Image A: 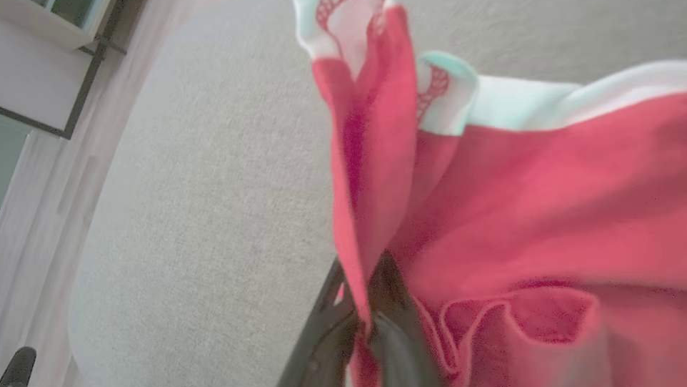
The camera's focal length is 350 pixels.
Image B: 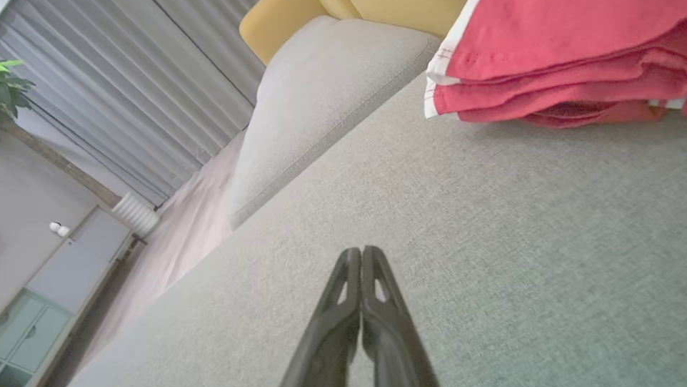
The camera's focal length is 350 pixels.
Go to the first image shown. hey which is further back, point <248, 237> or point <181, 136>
point <181, 136>

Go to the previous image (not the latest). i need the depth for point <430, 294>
roughly 12.8 cm

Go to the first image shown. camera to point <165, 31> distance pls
roughly 168.5 cm

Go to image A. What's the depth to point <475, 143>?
roughly 13.6 cm

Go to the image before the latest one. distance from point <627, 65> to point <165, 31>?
roughly 191.7 cm

